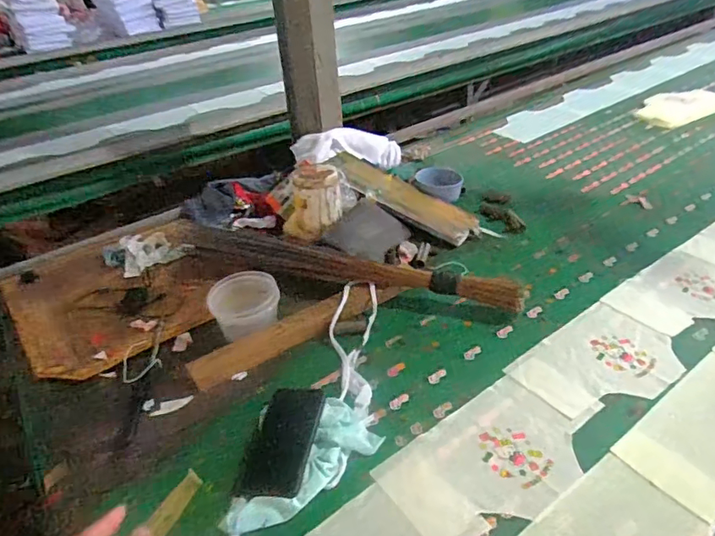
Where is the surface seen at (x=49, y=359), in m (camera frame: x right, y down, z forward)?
(-0.505, 0.150, 0.832)

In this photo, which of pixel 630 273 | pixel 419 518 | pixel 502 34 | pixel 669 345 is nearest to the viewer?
pixel 419 518

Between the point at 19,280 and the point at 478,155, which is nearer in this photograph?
the point at 19,280

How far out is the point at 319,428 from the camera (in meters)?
0.688

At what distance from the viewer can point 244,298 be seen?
0.861 m

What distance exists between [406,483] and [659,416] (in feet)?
1.179

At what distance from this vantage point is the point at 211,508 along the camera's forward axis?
615 mm

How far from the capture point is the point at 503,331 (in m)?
0.837

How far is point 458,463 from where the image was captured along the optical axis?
0.655m

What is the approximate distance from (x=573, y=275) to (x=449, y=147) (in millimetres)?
652

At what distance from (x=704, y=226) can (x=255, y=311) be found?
0.936 meters

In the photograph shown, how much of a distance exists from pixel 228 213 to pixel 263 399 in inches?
23.81

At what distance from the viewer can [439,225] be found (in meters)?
1.096

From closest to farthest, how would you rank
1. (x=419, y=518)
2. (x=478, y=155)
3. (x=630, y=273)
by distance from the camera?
1. (x=419, y=518)
2. (x=630, y=273)
3. (x=478, y=155)

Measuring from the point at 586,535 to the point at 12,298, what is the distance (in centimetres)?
105.4

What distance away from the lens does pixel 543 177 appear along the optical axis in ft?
4.358

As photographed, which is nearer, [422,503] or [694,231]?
[422,503]

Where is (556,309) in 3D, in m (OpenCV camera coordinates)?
(0.347, 0.073, 0.884)

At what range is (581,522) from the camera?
22.76 inches

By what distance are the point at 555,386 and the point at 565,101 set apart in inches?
55.35

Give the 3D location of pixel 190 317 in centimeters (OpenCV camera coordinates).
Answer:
(-29.8, 8.8, 90.6)

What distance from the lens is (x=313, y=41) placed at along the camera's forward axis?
1.283 meters

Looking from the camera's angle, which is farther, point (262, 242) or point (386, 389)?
point (262, 242)
